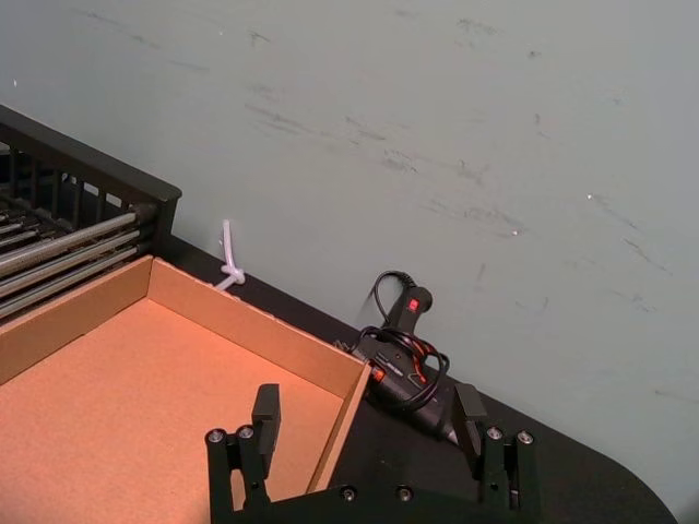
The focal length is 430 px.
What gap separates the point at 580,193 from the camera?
339mm

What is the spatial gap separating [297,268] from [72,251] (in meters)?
0.201

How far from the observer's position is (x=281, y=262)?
44.4cm

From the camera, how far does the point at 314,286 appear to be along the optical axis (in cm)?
44.2

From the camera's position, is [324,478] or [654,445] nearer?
[324,478]

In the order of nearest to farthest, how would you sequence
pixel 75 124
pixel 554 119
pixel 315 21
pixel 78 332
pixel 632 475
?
pixel 78 332 < pixel 554 119 < pixel 315 21 < pixel 632 475 < pixel 75 124

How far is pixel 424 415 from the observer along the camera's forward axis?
330 mm

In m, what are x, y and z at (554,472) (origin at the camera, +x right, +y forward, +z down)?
(0.168, 0.355, 0.170)

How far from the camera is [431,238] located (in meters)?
0.388

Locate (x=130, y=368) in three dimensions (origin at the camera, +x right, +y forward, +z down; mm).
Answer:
(-152, 294, 69)

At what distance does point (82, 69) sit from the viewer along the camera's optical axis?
44.6 cm

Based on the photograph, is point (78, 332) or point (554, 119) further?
point (554, 119)

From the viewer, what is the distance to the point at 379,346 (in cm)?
34.7

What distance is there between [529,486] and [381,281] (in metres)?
0.285

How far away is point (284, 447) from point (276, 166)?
252mm

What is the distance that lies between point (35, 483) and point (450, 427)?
0.868 feet

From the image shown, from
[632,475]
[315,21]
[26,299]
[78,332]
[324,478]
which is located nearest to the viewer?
[324,478]

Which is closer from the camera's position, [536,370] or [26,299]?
[26,299]

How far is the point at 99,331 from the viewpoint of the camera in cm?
31.3

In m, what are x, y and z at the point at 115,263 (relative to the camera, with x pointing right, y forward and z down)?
(-0.179, 0.323, -0.004)

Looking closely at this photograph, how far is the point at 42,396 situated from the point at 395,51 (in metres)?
0.347

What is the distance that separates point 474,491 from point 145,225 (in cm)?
31.9

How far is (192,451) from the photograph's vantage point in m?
0.258
